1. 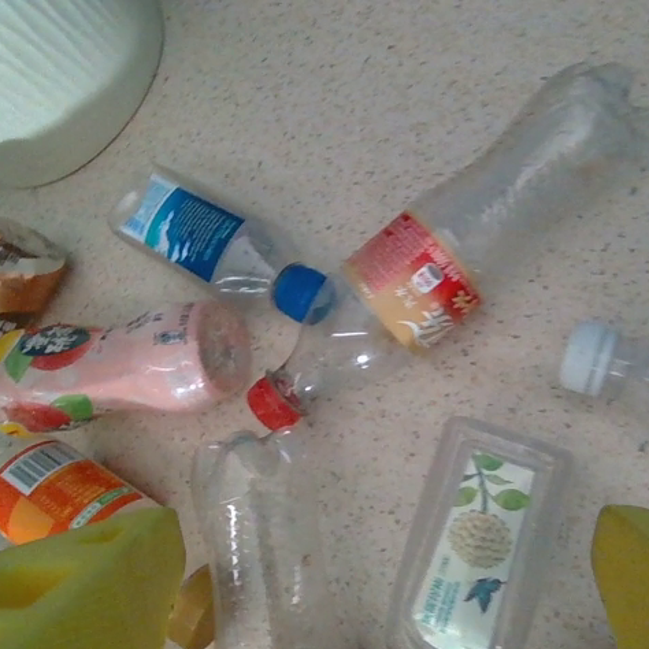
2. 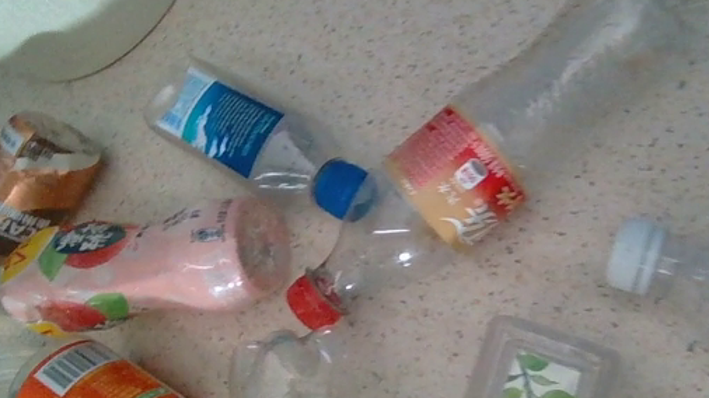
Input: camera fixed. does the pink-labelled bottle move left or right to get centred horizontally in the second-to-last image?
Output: right
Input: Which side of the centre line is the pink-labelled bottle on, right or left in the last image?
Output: left
